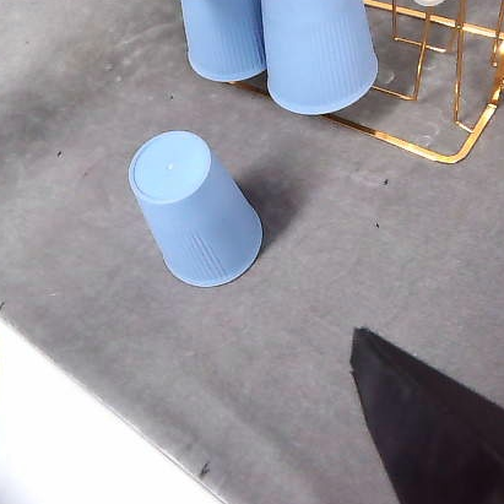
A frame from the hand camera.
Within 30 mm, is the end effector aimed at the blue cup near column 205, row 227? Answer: No
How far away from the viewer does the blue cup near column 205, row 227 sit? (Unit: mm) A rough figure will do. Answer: 366 mm
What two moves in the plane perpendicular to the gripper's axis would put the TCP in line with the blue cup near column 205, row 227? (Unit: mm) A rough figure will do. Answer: Right: 21 mm; down: 67 mm
